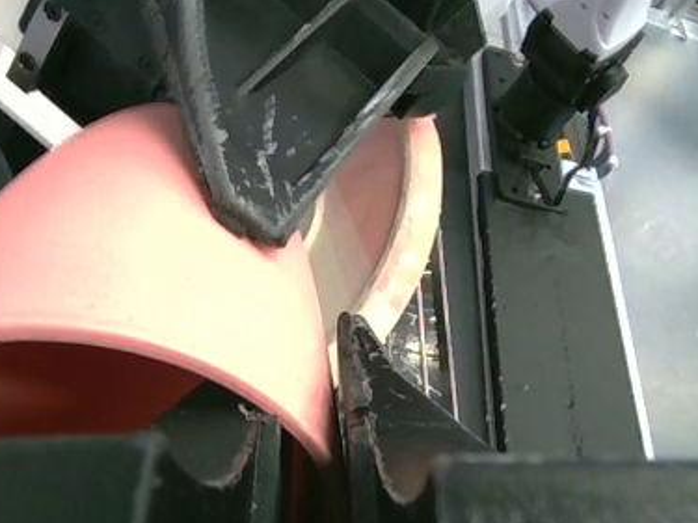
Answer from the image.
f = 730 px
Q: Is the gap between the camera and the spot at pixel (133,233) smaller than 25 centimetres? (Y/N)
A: Y
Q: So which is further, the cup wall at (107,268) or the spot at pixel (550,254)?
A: spot at pixel (550,254)
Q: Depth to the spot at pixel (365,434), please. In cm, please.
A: 8.8
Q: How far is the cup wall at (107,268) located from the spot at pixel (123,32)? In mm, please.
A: 99
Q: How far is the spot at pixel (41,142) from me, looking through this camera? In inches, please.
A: 8.4
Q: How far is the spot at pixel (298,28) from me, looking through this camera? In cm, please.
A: 16.8
